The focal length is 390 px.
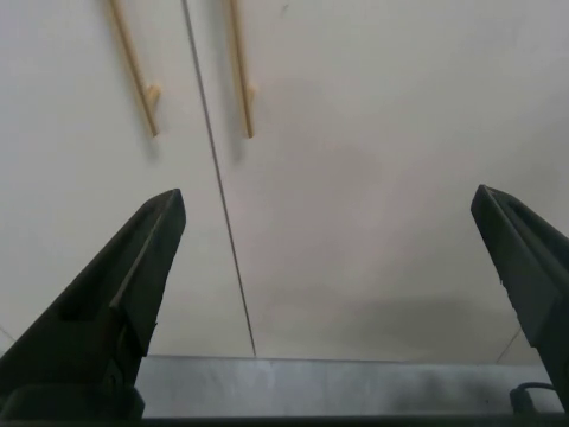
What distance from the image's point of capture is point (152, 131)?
349mm

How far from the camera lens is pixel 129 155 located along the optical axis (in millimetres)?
377

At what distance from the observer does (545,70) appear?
28.6 centimetres

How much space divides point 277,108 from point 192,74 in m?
0.073

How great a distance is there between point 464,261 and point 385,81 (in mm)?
265

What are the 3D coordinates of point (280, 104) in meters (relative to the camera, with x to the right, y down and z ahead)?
(-0.003, -0.091, 0.325)

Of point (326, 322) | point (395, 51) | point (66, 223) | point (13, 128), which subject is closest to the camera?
point (395, 51)

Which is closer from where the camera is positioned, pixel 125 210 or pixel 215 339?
pixel 125 210

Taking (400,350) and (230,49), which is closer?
(230,49)

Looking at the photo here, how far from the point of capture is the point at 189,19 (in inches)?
11.03

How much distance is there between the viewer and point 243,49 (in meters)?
0.289

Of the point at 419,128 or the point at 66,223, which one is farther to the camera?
the point at 66,223

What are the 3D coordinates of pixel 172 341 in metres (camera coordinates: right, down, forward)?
(-0.188, 0.214, 0.651)

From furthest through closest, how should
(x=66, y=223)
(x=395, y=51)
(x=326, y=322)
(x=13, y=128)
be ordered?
1. (x=326, y=322)
2. (x=66, y=223)
3. (x=13, y=128)
4. (x=395, y=51)

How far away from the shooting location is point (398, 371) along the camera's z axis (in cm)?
76.5

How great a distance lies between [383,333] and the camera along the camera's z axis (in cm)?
59.6

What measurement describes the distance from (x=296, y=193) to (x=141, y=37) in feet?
0.641

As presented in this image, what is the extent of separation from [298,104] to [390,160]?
10.4 centimetres

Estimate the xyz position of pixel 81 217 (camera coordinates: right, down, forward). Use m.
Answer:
(-0.231, 0.005, 0.445)

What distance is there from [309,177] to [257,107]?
0.292 ft

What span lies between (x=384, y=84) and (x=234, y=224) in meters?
0.223

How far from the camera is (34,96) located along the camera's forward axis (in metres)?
0.337

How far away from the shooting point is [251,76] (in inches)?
12.15
